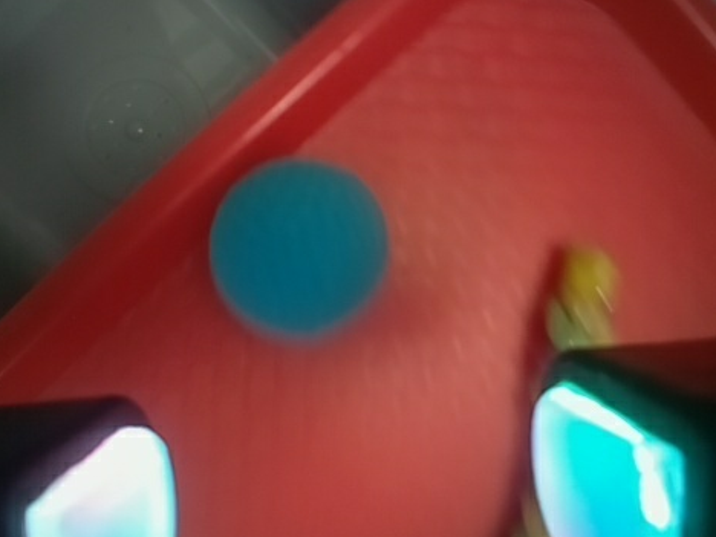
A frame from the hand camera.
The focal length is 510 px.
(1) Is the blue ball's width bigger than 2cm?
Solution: yes
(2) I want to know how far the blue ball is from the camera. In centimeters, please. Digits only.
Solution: 10.7
